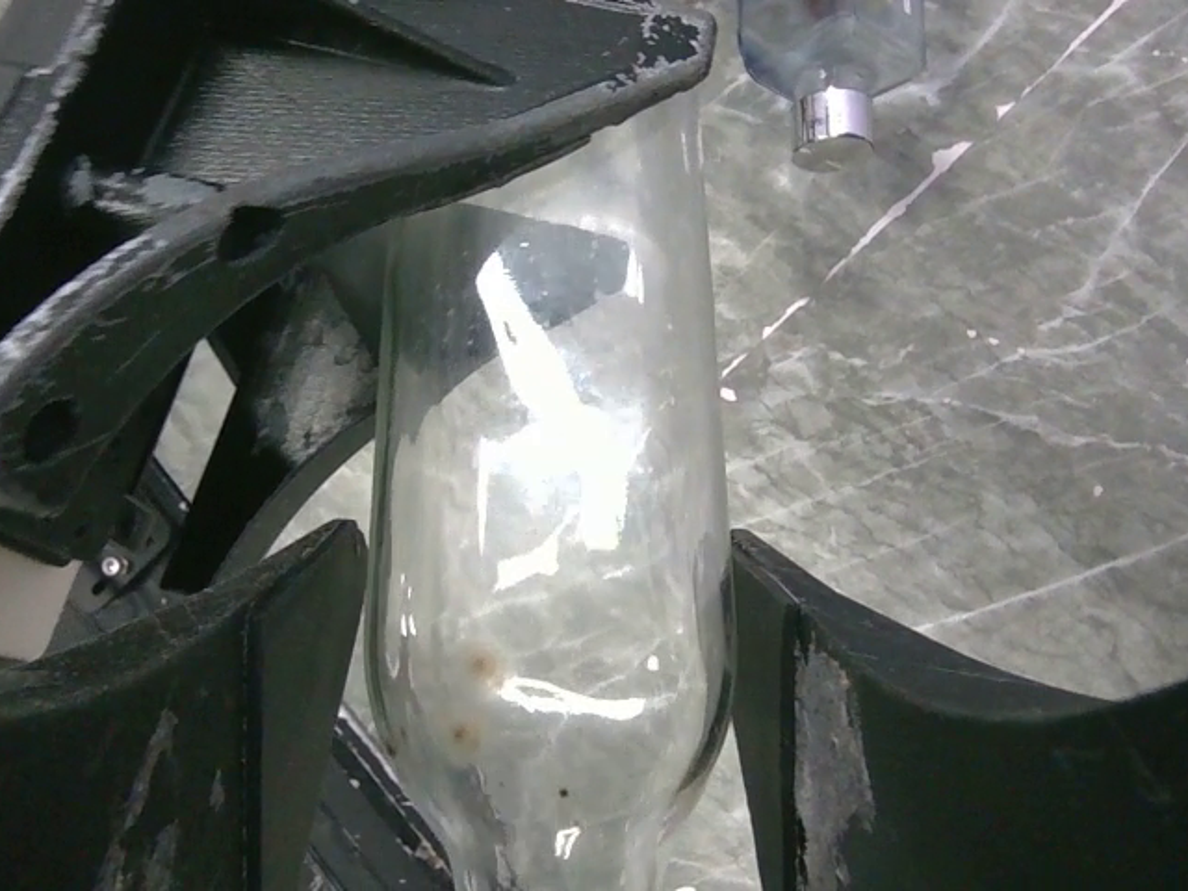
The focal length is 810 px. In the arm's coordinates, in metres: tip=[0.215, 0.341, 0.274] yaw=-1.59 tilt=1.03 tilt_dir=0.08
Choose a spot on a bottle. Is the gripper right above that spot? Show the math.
Bottle: pixel (546, 632)
Where the gripper would land: (538, 542)
Error right in the image: about 0.008 m
Error up in the image: about -0.014 m
Image right, in the arm's axes = (cos(yaw), sin(yaw)) = (cos(-1.59), sin(-1.59)) = (-0.019, -1.000)
Image up, in the arm's axes = (-sin(yaw), cos(yaw)) = (1.000, -0.019)
Move = error right * image right + error up * image up = 0.008 * (-0.019, -1.000) + (-0.014) * (1.000, -0.019) = (-0.014, -0.008) m
Goal = tip + move = (0.215, 0.341) + (-0.014, -0.008) = (0.201, 0.333) m
Length of the move = sqrt((-0.014)^2 + (-0.008)^2) = 0.016 m
Lined up (within 0.02 m)? 0.016 < 0.02, so yes
